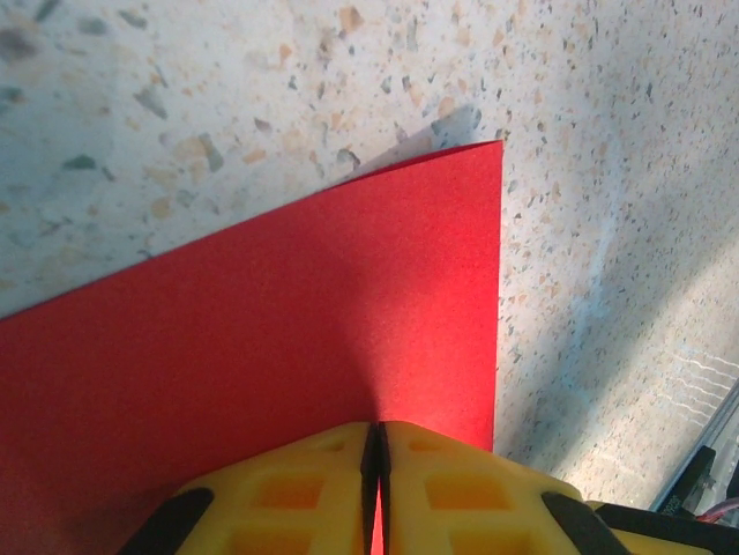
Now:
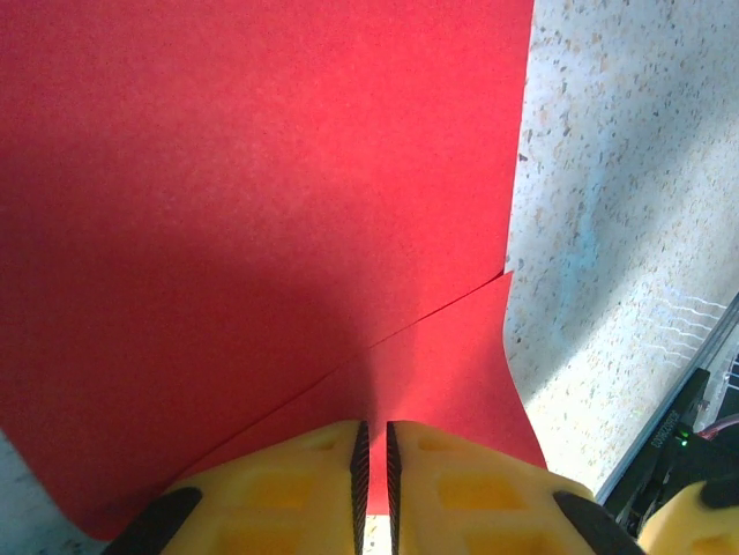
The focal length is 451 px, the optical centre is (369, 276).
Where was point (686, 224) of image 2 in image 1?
[671, 348]
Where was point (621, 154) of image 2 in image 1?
[584, 339]
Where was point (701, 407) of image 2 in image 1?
[707, 486]
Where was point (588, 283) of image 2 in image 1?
[555, 450]
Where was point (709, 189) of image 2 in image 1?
[697, 307]
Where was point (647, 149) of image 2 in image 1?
[614, 321]
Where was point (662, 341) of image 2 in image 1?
[653, 447]
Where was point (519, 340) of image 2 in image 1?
hidden
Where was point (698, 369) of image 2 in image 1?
[703, 446]
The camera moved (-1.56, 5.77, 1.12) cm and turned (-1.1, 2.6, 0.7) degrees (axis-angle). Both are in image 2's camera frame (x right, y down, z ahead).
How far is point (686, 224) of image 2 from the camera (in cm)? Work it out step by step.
Same point in image 1: (671, 348)
Lens distortion: small
Corrected for the turn = (671, 348) rotated by (1.1, -2.6, -0.7) degrees = (642, 334)
Disparity in y = 334 - 224 = 110 px
Pixels from centre = 334 - 276 = 58 px
Depth = (focal length * move down - pixels from centre * move ahead) / disparity = (451 * 5.77 - 58 * 1.12) / 110 = (2602.27 - 64.96) / 110 = 2537.31 / 110 = 23.1 cm
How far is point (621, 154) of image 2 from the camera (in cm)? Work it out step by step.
Same point in image 1: (584, 339)
Lens distortion: small
Corrected for the turn = (584, 339) rotated by (1.1, -2.6, -0.7) degrees = (560, 327)
Disparity in y = 327 - 154 = 173 px
Pixels from centre = 327 - 276 = 51 px
Depth = (focal length * move down - pixels from centre * move ahead) / disparity = (451 * 5.77 - 51 * 1.12) / 173 = (2602.27 - 57.12) / 173 = 2545.15 / 173 = 14.7 cm
